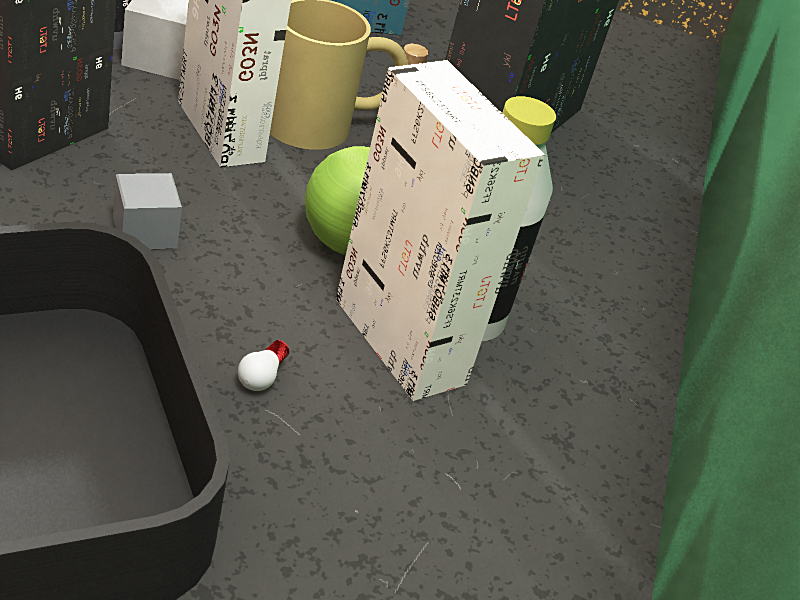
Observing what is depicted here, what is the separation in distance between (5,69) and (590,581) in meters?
0.469

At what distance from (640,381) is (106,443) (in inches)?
13.24

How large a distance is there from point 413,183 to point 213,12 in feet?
0.787

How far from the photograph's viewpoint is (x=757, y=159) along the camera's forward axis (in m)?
0.766

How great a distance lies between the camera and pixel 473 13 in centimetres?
84.3

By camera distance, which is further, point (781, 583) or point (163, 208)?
point (163, 208)

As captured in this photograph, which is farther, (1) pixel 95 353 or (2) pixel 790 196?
(1) pixel 95 353

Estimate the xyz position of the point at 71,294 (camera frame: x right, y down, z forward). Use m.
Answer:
(-0.191, -0.003, 0.701)

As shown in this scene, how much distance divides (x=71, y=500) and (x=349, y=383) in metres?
0.181

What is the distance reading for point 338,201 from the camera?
76.1cm

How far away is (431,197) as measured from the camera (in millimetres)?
651

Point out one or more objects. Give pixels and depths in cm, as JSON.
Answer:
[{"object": "cube", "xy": [155, 36], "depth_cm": 90.7}, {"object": "bulb", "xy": [262, 366], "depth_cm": 67.9}]

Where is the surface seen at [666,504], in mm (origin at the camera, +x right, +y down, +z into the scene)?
(151, 116, 683)

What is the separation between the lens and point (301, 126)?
879 millimetres

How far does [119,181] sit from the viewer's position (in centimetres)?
75.7

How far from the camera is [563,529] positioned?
0.661 m

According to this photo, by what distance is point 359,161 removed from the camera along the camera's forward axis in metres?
0.770

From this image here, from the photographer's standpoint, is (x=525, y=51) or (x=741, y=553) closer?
(x=741, y=553)
